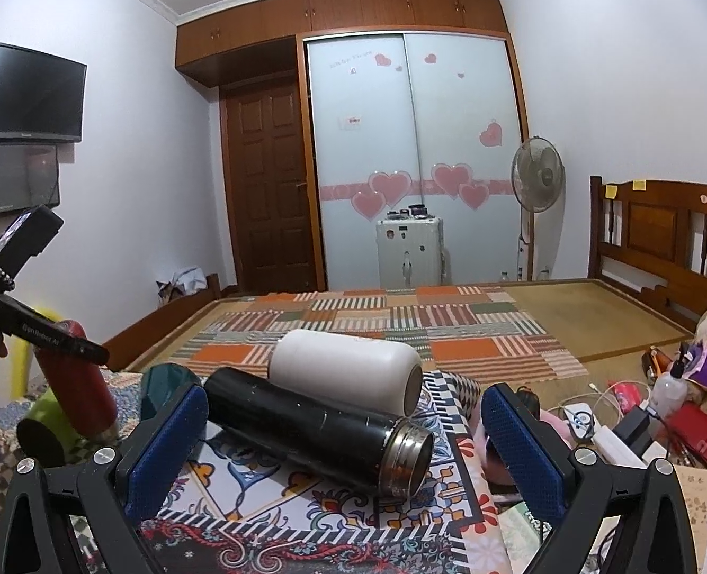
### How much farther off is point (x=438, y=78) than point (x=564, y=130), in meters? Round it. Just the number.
0.4

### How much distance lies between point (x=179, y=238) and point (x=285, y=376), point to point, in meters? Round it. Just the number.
2.3

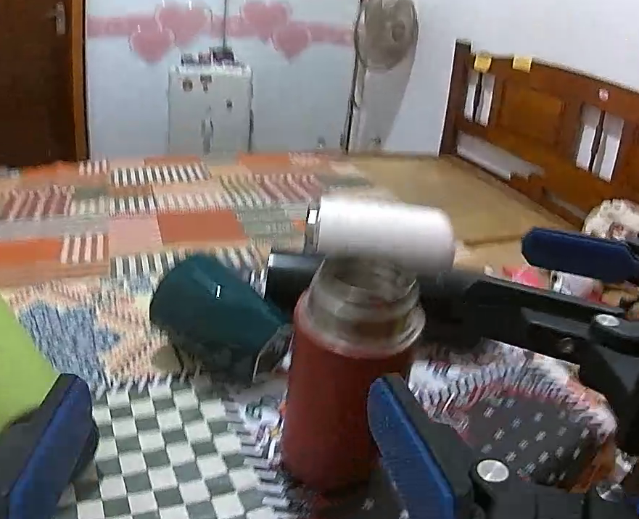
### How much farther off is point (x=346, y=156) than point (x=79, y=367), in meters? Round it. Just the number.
1.4

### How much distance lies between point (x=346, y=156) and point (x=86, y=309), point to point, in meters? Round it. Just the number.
1.4

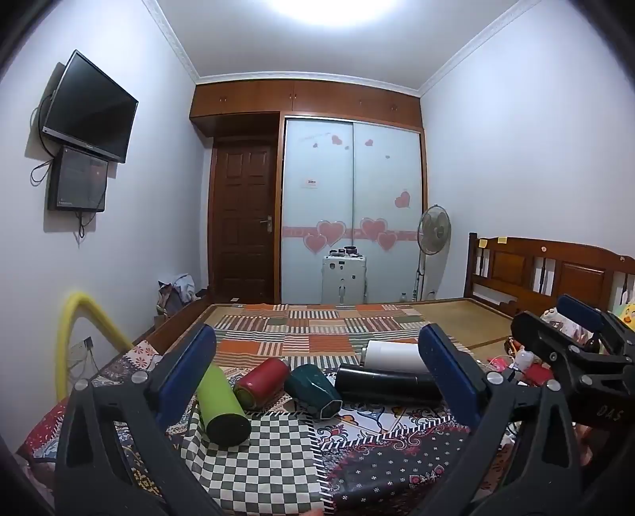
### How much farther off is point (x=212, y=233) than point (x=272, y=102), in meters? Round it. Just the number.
0.7

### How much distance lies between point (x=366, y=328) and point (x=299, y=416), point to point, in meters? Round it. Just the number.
0.9

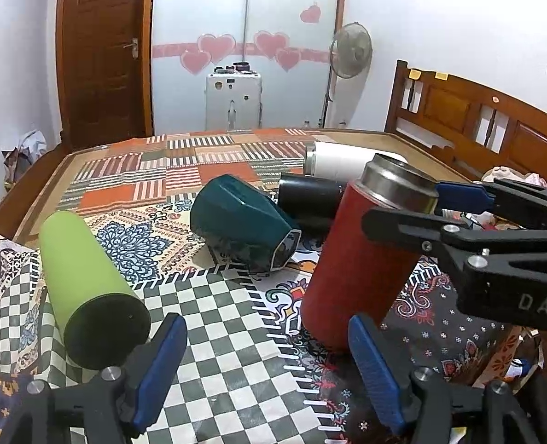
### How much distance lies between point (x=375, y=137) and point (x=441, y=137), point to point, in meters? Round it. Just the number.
0.4

